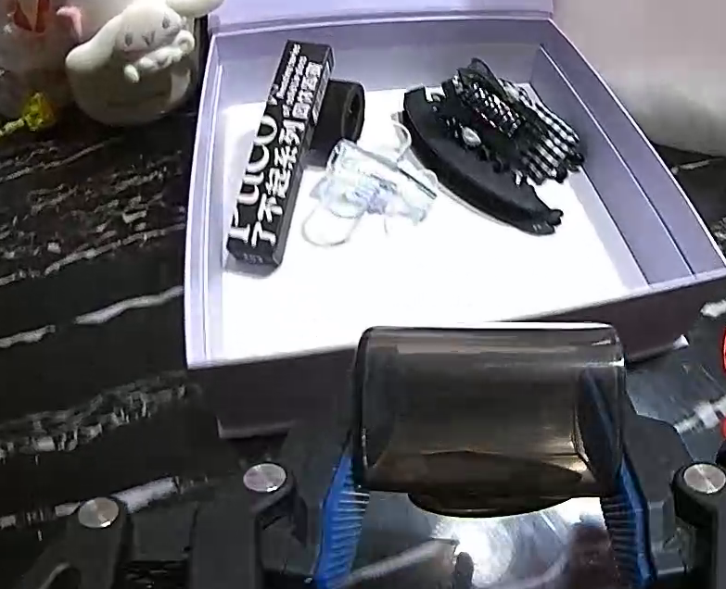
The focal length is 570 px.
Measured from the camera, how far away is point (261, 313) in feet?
0.869

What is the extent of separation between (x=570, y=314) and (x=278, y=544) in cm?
15.6

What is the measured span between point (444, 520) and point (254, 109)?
26.8 cm

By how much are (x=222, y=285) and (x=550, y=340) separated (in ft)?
0.690

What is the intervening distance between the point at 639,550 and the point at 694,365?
0.216 metres

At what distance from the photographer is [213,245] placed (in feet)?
0.857

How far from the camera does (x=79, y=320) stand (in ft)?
0.867

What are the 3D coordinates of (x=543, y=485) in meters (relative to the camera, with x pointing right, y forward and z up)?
(0.028, 0.086, -0.032)

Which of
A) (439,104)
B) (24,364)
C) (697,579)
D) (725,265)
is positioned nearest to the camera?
(697,579)

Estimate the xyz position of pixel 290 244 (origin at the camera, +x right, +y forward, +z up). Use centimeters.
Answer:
(-3.7, 28.8, 2.5)

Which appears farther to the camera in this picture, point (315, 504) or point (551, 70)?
point (551, 70)

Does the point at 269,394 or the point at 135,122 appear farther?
the point at 135,122

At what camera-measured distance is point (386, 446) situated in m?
0.088

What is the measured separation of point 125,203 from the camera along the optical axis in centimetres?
31.0

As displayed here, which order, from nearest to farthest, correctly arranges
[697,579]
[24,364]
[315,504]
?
[697,579] < [315,504] < [24,364]

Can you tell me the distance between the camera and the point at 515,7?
0.324m

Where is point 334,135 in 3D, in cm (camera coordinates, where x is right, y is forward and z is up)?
(-1.7, 30.0, 8.5)

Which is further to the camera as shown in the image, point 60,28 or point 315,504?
point 60,28

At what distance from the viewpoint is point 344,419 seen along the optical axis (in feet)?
0.320

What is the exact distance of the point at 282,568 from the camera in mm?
72

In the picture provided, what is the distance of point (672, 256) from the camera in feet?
0.809

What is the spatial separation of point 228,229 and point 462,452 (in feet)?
0.758

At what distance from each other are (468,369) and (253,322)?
187 mm
